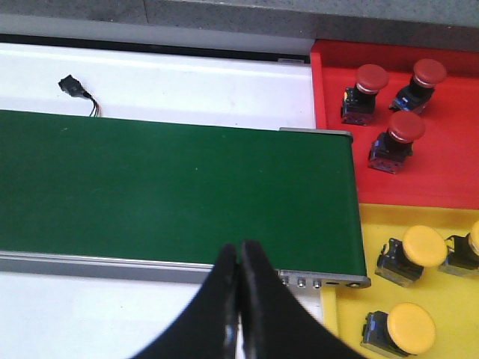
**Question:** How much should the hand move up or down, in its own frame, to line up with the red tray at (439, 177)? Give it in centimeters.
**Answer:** The gripper should go 9.2 centimeters down.

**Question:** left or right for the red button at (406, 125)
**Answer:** Right, that's it.

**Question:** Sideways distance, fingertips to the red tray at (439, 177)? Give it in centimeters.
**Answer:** Approximately 24.2 centimeters right.

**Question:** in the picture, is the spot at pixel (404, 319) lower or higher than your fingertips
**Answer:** In the picture, the spot at pixel (404, 319) appears lower than the fingertips.

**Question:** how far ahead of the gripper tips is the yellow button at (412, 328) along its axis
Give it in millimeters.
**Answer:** Approx. 124 millimeters.

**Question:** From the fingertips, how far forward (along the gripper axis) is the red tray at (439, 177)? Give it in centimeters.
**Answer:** 31.2 centimeters along the approach axis.

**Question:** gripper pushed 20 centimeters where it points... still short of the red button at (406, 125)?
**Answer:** Yes.

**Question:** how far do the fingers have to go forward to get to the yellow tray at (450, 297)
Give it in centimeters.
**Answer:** Around 20.2 centimeters forward.

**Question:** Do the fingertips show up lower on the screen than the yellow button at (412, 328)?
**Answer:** No.

